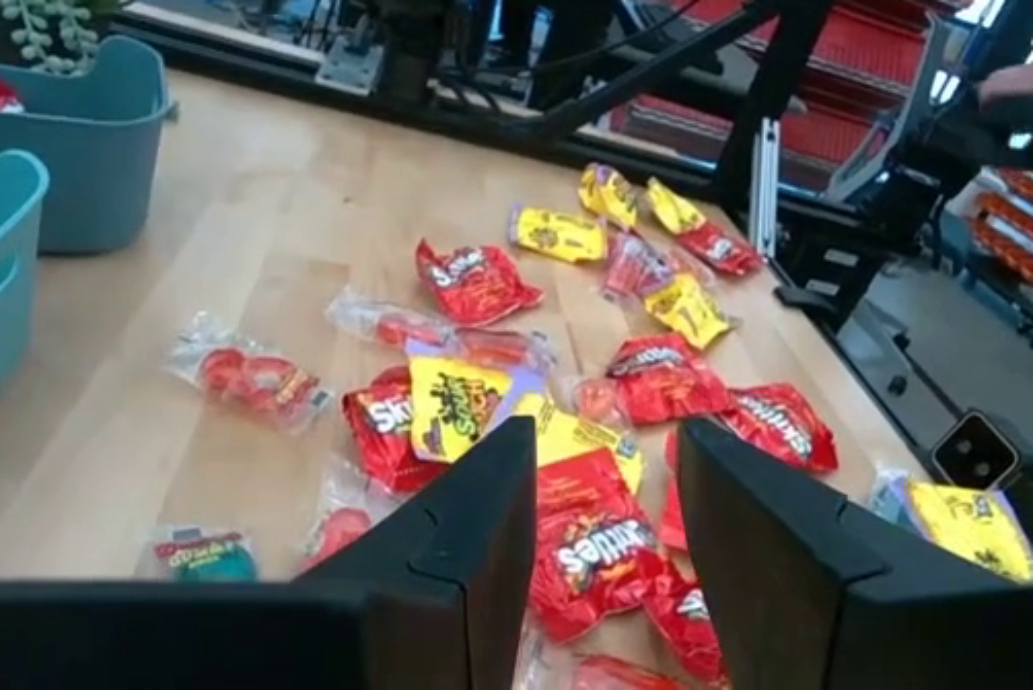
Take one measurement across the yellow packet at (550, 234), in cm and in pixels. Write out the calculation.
Actual size ≈ 7.8 cm
Edge pixels: (511, 228), (607, 244)
Apparent size = √((607 - 511)² + (244 - 228)²) = 97 px
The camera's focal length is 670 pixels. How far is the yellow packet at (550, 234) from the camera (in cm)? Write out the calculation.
Depth = focal length · actual size / apparent size = 670 · 7.8 / 97 = 53.9 cm
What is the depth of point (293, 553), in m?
0.244
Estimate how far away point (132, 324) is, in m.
0.316
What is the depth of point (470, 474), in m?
0.080
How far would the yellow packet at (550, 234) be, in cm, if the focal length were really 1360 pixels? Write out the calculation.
Depth = focal length · actual size / apparent size = 1360 · 7.8 / 97 = 109.4 cm
